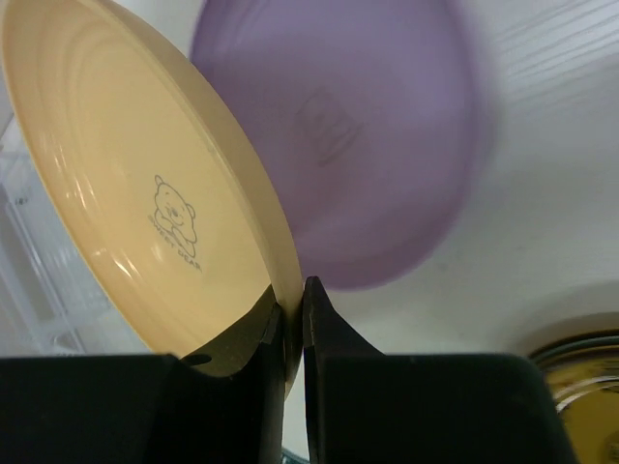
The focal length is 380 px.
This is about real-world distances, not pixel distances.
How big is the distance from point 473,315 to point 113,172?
0.217 m

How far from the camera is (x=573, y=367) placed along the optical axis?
0.570ft

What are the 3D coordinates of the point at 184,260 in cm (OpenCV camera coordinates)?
(-6.8, 1.4, 20.3)

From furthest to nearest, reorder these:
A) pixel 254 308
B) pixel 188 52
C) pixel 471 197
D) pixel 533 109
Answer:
pixel 188 52 > pixel 471 197 > pixel 533 109 > pixel 254 308

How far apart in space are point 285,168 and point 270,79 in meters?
0.059

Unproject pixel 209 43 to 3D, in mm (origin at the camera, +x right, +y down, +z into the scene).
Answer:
(-73, -138, 273)

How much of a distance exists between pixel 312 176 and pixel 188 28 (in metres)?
0.149

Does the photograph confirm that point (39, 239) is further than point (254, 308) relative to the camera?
Yes

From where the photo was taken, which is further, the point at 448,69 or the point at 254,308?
the point at 448,69

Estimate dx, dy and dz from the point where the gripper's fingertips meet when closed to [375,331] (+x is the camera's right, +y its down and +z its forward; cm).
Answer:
(5.0, 4.8, 11.6)

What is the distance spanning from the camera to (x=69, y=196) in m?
0.230

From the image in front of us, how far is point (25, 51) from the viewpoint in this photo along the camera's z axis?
168 millimetres

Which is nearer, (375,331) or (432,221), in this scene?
(432,221)

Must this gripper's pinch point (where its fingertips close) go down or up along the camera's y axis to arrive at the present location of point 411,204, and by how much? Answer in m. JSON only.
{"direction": "up", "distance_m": 0.036}

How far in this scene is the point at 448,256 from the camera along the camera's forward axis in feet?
0.703

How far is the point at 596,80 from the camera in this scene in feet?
0.495

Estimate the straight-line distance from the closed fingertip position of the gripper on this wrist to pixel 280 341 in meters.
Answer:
0.054

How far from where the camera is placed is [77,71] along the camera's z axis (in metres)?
0.167

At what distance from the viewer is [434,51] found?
0.604ft

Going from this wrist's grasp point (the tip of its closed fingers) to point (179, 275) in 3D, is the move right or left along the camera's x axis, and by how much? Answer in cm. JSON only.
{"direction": "left", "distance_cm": 6.8}

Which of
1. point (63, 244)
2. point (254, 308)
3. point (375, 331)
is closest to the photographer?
point (254, 308)

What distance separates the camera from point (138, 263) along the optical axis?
23.5 centimetres

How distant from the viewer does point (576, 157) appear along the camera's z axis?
16.3cm

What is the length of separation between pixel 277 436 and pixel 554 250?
6.31 inches

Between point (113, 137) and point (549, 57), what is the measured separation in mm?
202

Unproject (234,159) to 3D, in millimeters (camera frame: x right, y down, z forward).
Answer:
(-21, -20, 102)

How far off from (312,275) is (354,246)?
0.156 feet
